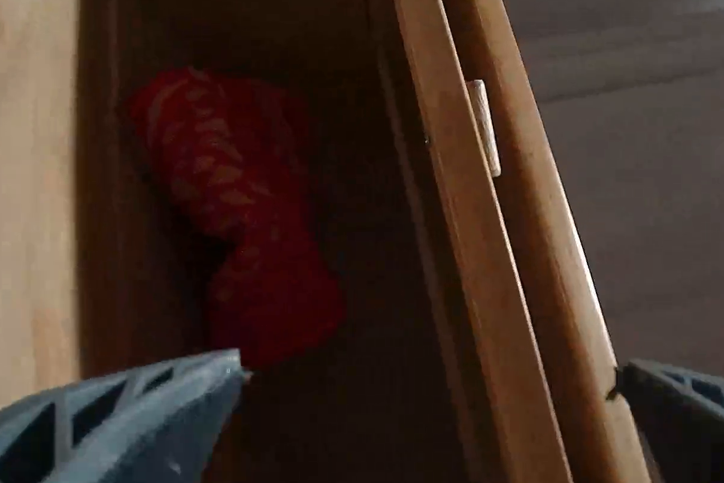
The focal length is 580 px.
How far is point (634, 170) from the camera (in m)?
1.222
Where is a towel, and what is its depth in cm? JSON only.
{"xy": [241, 208], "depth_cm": 29.3}
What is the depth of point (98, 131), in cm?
26.7
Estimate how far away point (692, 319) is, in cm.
111.0
